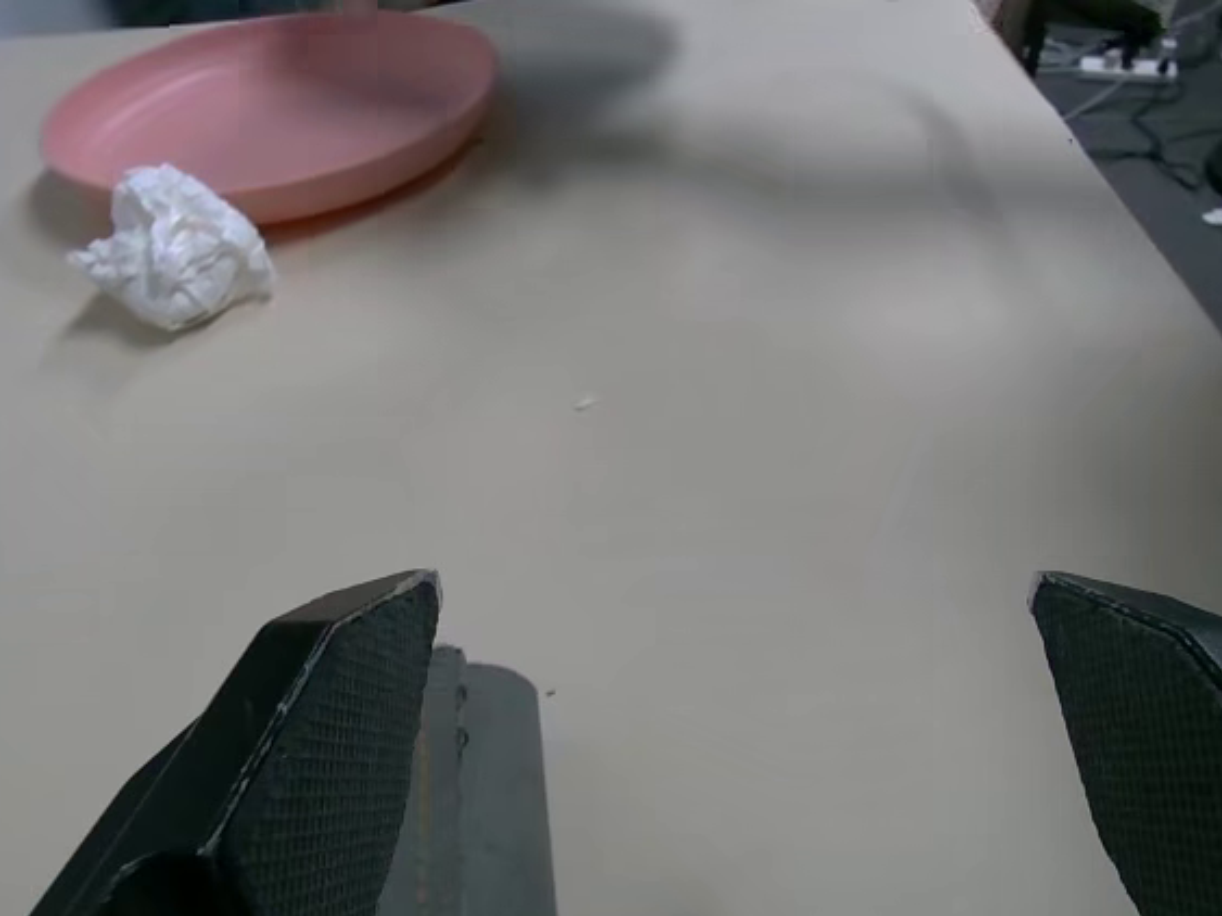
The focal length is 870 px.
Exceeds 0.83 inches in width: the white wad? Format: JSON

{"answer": true}

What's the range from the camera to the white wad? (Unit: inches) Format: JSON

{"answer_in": 11.2}

